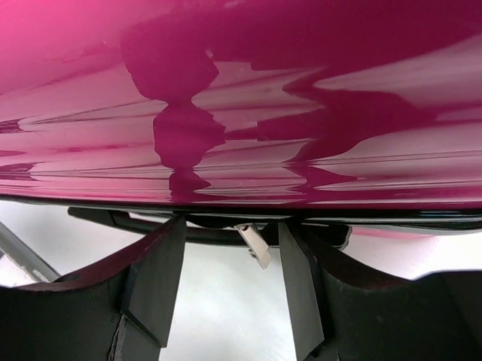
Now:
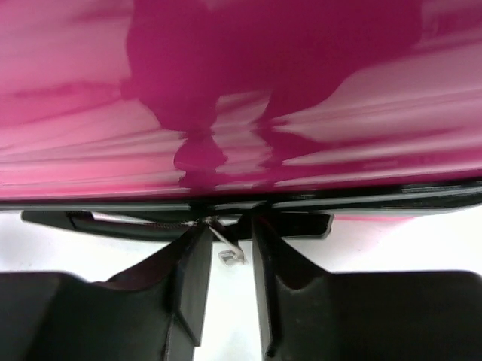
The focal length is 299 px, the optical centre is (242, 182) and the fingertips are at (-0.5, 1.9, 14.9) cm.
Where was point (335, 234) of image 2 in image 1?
[352, 246]
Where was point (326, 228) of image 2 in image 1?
[344, 240]
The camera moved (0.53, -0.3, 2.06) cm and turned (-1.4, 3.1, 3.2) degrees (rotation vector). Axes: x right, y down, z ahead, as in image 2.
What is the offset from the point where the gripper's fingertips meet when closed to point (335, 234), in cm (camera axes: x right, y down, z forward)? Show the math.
Same point in image 1: (352, 246)
Lens distortion: small
With the camera's turn undone = (352, 246) rotated by (1.4, -3.1, -3.2) degrees = (337, 232)
Disparity in x = 337 − 335 = 2 px, too small to triangulate
Depth by eye ≈ 21.6 cm
Right of the camera = (x − centre x) × depth / focal length = (335 − 242) × 21.6 / 299 = 6.7 cm
Down from the camera = (y − centre y) × depth / focal length = (234 − 182) × 21.6 / 299 = 3.8 cm
Offset = (right, down, depth) − fingertips = (6.7, 3.8, 21.6) − (-0.5, 1.9, 14.9) = (7.2, 1.9, 6.7) cm
If I closed now, would that point be between the fingertips? no
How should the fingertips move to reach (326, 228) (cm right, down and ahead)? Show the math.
Same point in image 1: (344, 240)
Lens distortion: small
With the camera's turn undone = (344, 240) rotated by (1.4, -3.1, -3.2) degrees = (329, 226)
Disparity in x = 329 − 326 = 3 px, too small to triangulate
Depth by eye ≈ 14.8 cm
Right of the camera = (x − centre x) × depth / focal length = (326 − 242) × 14.8 / 299 = 4.2 cm
Down from the camera = (y − centre y) × depth / focal length = (228 − 182) × 14.8 / 299 = 2.3 cm
Offset = (right, down, depth) − fingertips = (4.2, 2.3, 14.8) − (-0.5, 1.9, 14.9) = (4.7, 0.4, -0.1) cm
If I closed now, would that point be between the fingertips? maybe
